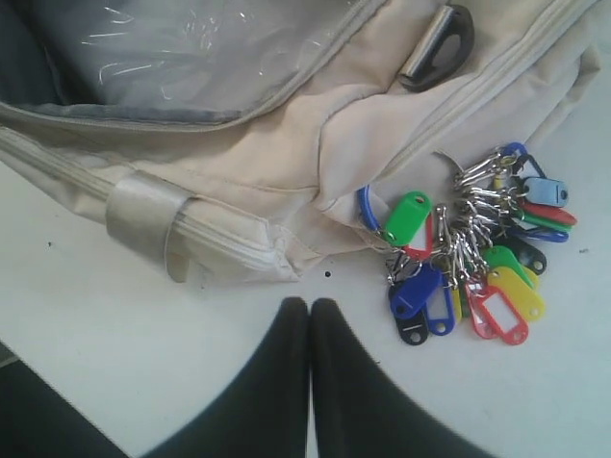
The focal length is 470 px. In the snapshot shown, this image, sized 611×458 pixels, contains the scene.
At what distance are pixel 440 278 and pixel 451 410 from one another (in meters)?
0.093

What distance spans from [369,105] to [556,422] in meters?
0.266

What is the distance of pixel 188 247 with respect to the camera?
258 mm

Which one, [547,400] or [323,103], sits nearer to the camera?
[323,103]

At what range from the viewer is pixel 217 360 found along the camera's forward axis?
0.365 meters

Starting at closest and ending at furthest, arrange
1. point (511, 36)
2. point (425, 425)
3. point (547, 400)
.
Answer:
point (425, 425) → point (511, 36) → point (547, 400)

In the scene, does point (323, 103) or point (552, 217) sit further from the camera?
point (552, 217)

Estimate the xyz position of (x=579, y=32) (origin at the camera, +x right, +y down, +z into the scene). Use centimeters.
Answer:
(13.4, -9.6, 23.1)

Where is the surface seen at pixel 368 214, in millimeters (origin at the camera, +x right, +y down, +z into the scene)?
(46, -11, 347)

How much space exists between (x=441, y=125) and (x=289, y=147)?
0.076 metres

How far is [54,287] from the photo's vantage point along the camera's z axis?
15.20 inches

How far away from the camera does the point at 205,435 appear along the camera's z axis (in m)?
0.066

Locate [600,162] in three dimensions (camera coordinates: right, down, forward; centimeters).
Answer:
(24.2, -5.5, 39.2)

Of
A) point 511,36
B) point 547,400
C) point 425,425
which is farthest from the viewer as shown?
point 547,400

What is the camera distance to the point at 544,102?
0.379 metres

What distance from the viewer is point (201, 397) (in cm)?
35.8

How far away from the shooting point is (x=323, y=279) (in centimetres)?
37.8

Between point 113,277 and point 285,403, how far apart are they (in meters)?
0.347

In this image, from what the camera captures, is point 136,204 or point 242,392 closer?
point 242,392

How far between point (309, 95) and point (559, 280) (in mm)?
251

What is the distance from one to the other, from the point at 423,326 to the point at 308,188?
0.178m

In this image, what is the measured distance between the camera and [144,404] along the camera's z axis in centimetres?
35.9

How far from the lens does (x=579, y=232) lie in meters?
0.377
